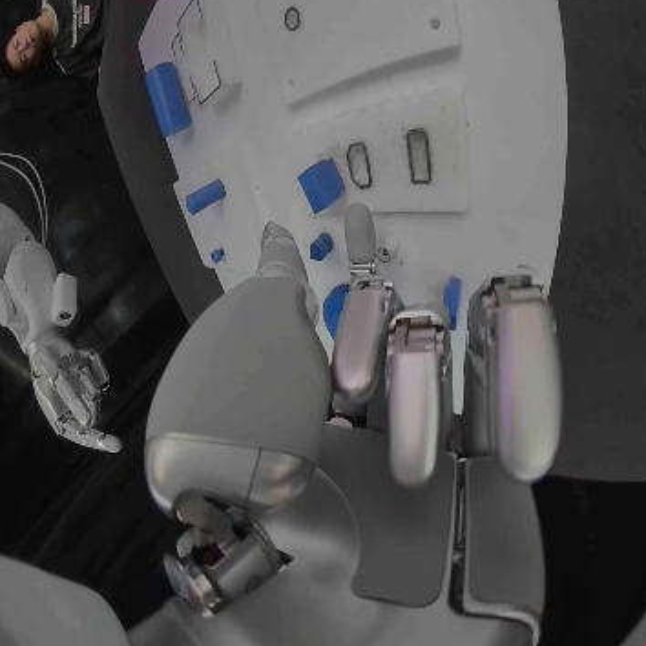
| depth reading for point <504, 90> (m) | 0.07 |
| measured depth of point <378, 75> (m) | 0.10 |
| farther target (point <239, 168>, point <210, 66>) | point <239, 168> |
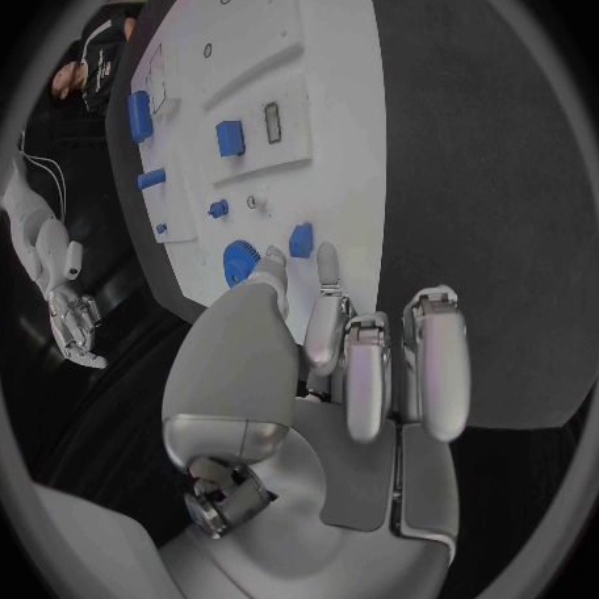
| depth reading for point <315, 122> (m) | 0.10 |
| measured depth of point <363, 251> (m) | 0.13 |
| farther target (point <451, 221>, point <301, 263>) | point <301, 263> |
